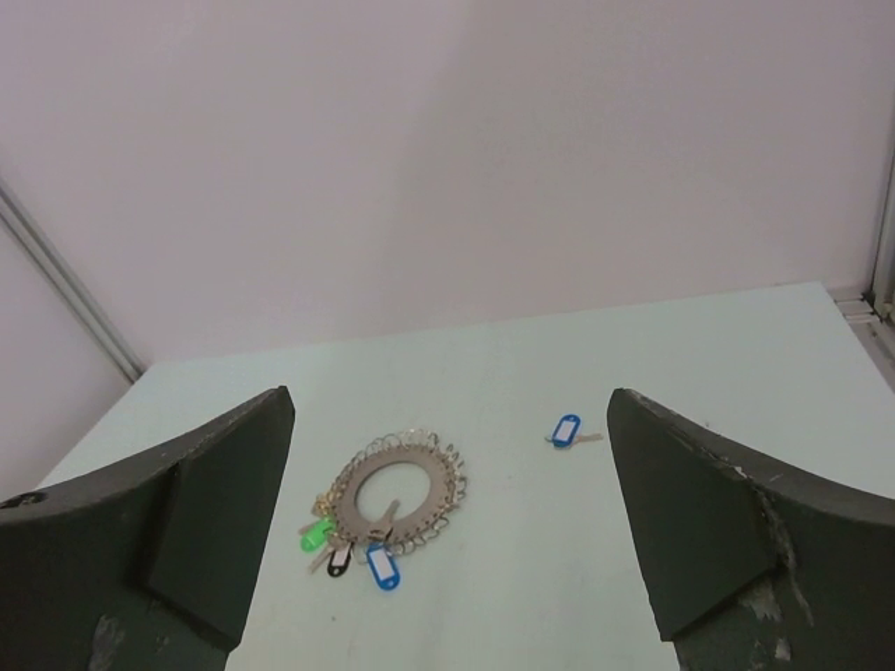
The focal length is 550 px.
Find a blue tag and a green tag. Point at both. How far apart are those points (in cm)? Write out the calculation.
Blue tag: pixel (567, 429), depth ≈ 60.5 cm
Green tag: pixel (315, 537), depth ≈ 58.1 cm
Offset in the image plane ≈ 29.4 cm
Depth offset = 60.5 − 58.1 = 2.4 cm
Distance = √(offset in the image plane² + depth offset²) = √(29.4² + 2.4²) = 29.5 cm
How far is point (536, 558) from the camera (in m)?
0.494
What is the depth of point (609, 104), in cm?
60.9
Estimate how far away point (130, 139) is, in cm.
74.5
